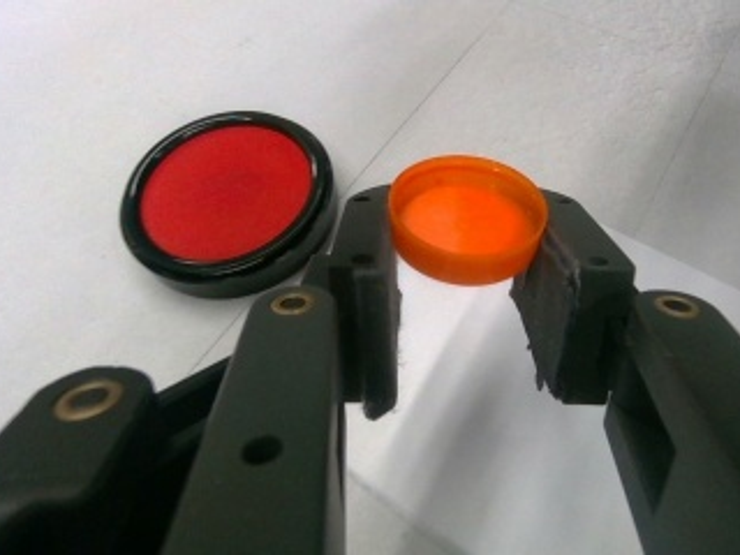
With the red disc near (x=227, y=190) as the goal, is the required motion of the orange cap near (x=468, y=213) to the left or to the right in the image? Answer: left
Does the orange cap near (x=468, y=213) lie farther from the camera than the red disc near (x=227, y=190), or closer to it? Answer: closer
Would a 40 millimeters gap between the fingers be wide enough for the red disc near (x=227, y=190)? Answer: no
